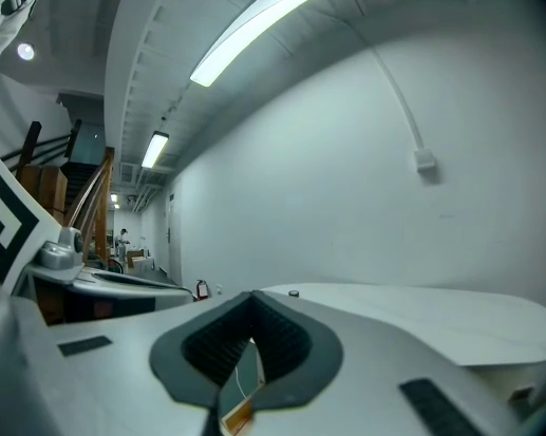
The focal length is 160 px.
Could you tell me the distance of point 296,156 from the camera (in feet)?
3.437

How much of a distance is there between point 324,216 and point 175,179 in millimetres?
2900

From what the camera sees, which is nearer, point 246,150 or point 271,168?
point 271,168

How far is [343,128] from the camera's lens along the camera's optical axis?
836 millimetres

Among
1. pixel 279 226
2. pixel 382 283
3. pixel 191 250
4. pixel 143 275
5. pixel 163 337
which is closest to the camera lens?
pixel 163 337

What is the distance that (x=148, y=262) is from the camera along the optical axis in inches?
144.21

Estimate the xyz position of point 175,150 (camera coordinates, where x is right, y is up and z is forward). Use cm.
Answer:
(-180.0, 126.6, 250.7)

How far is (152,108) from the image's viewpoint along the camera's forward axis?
138.1 centimetres

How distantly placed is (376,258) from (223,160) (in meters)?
1.616

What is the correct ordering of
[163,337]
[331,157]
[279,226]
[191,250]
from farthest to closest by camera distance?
[191,250] > [279,226] > [331,157] > [163,337]

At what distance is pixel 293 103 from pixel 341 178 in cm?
71.5

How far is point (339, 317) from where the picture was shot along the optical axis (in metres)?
0.076

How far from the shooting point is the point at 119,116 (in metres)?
1.237

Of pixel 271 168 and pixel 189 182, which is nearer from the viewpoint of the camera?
pixel 271 168

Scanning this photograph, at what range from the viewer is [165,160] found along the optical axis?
265.9 centimetres

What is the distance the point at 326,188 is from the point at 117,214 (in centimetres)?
613.0

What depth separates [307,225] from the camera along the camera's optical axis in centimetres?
98.9

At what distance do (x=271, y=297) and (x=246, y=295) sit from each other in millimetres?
17

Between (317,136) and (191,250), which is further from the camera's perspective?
(191,250)

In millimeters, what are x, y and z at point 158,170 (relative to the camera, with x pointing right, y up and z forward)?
(-2261, 944, 2631)

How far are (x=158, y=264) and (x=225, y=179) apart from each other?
351.8cm

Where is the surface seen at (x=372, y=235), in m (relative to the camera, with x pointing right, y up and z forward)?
(0.506, -0.093, 0.755)

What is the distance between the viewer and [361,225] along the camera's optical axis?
2.593ft
